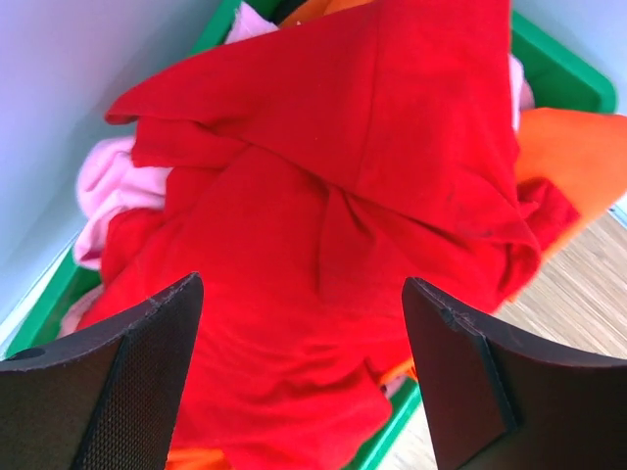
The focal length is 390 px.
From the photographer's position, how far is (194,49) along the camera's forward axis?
9.29 inches

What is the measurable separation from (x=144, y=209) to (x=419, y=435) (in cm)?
28.2

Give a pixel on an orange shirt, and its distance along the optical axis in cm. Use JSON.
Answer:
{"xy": [578, 158], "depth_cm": 23.6}

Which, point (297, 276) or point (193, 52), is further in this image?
point (193, 52)

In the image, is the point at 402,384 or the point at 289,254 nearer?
the point at 289,254

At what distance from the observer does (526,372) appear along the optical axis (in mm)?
68

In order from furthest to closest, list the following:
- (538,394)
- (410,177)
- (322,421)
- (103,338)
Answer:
(322,421) → (410,177) → (103,338) → (538,394)

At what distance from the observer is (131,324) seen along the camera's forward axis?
0.093 m

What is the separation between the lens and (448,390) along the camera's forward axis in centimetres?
10.3

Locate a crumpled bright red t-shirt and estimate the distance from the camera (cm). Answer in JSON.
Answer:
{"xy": [323, 196], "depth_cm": 19.3}

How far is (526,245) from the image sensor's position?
194 millimetres

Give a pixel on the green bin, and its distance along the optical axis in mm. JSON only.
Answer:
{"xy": [563, 64], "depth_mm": 253}

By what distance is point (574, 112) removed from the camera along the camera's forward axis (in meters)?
0.239

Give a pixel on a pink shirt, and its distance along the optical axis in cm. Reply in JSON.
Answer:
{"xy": [103, 196], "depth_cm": 21.0}

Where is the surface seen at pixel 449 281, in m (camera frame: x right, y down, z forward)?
(0.067, 0.022, 0.190)

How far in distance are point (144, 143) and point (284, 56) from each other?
9.1 cm

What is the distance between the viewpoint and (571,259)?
1.055 feet

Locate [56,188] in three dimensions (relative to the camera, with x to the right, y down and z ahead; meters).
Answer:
(-0.169, -0.032, 0.249)

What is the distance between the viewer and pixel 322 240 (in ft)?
0.612

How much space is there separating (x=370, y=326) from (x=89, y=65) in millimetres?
199

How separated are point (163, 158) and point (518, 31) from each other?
0.242 m
